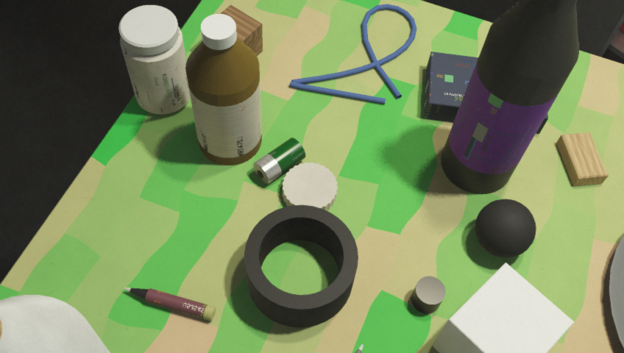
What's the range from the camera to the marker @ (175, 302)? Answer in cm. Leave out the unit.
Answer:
60.3
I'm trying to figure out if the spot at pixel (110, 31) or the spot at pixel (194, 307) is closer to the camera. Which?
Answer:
spot at pixel (194, 307)
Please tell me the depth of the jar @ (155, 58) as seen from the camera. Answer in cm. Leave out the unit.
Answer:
64.8
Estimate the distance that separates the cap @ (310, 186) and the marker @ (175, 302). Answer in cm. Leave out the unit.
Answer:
17.5
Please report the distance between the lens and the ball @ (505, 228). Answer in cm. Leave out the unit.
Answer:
61.3
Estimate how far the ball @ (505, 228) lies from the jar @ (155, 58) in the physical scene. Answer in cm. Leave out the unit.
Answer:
37.0
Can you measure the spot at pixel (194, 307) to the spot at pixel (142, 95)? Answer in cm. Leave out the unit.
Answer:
23.7
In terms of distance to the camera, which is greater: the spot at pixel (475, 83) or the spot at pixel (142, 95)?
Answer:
spot at pixel (142, 95)
